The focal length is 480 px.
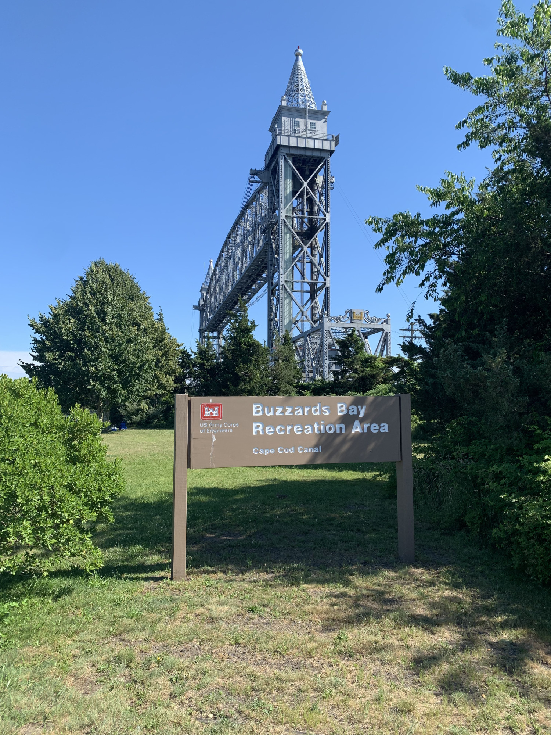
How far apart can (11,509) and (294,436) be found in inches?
124

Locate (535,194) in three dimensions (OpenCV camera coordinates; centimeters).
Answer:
(426, -284, 784)

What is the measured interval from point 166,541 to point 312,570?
2.53 metres

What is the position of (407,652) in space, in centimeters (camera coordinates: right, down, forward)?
(106, 229, 385)

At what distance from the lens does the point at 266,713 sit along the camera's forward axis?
3.08 meters

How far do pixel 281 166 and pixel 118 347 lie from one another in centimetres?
3077

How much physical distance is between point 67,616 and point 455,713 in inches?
135

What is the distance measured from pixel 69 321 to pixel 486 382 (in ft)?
88.9

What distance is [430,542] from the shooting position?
705cm

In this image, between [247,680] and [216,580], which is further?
[216,580]

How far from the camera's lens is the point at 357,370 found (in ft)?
96.4

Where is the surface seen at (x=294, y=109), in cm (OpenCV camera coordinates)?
(190, -2639, 4891)

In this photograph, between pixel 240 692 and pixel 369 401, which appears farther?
pixel 369 401

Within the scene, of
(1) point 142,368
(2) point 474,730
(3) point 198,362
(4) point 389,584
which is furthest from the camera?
(3) point 198,362

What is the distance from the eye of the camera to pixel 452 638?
4.09 m

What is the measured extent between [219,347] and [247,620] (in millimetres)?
31838

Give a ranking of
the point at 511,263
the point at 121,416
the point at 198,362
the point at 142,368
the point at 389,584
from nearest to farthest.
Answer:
1. the point at 389,584
2. the point at 511,263
3. the point at 142,368
4. the point at 198,362
5. the point at 121,416

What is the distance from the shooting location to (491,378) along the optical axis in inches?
262

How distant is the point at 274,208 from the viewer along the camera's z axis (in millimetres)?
53375

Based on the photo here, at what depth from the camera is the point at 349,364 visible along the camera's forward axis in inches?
1160

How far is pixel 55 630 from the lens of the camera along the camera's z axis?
4195mm

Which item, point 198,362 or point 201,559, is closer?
point 201,559

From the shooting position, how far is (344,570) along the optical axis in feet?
19.1
